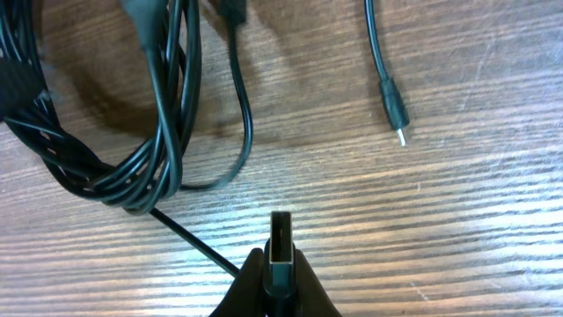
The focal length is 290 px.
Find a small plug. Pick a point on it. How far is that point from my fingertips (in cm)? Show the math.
Where the fingertips would meet: pixel (278, 262), depth ≈ 9.5 cm
Small plug: pixel (393, 105), depth ≈ 12.2 cm
Ahead = object depth - fingertip depth = 12.2 - 9.5 = 2.7 cm
Right of the fingertips ≈ 4.9 cm
Down from the fingertips ≈ -5.7 cm
Straight-line distance = √(ahead² + right² + down²) = √(2.7² + 4.9² + (-5.7)²) = 8.0 cm
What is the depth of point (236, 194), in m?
0.154
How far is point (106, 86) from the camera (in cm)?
14.9
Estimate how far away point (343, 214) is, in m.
0.145
